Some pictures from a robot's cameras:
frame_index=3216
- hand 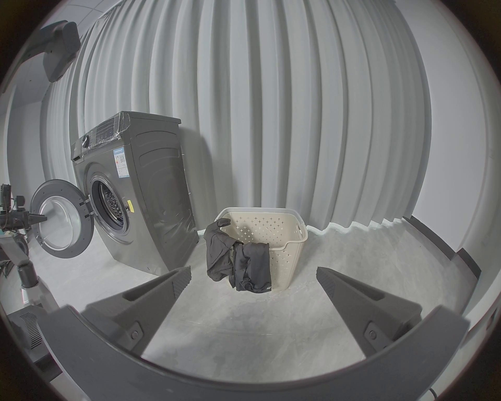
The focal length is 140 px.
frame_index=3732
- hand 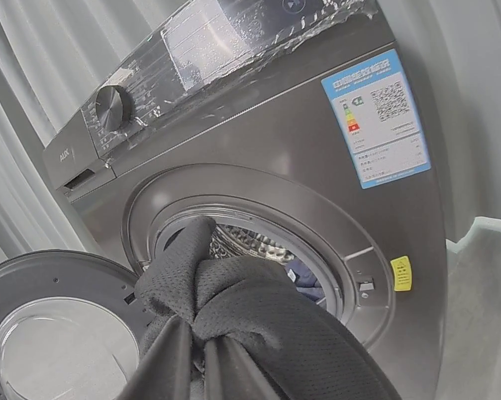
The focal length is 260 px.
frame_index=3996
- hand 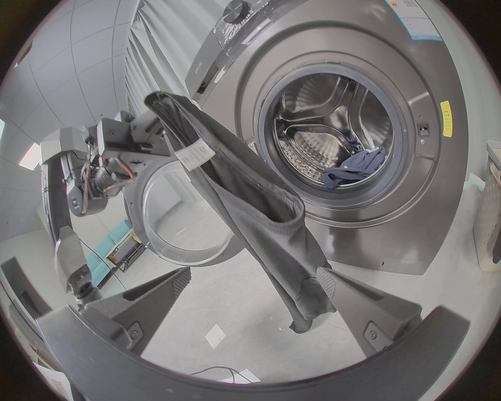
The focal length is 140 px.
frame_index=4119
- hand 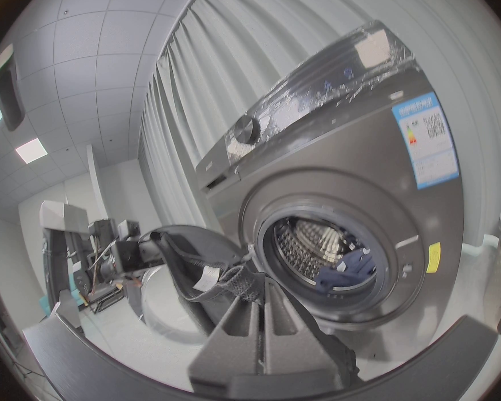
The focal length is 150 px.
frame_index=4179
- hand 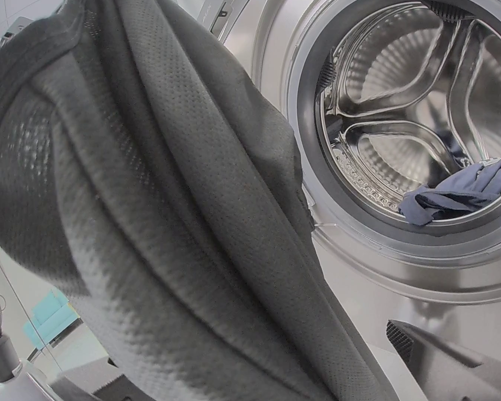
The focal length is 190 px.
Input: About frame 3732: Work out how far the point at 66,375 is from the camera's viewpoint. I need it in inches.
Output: 15.2
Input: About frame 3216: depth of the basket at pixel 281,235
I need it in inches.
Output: 29.1
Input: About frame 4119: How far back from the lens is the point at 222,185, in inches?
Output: 16.6
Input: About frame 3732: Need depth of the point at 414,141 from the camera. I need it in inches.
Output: 8.5
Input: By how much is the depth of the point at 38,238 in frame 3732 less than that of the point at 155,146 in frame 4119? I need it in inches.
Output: 19.0
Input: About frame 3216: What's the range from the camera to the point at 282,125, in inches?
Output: 30.2
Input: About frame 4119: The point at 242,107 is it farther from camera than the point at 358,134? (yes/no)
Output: Yes.
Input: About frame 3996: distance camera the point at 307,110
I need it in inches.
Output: 17.9
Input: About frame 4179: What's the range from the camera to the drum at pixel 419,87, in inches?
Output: 11.1
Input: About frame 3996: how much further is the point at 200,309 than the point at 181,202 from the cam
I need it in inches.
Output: 8.4
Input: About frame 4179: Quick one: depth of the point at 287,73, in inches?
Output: 9.3
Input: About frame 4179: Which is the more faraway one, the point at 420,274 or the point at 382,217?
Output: point at 382,217
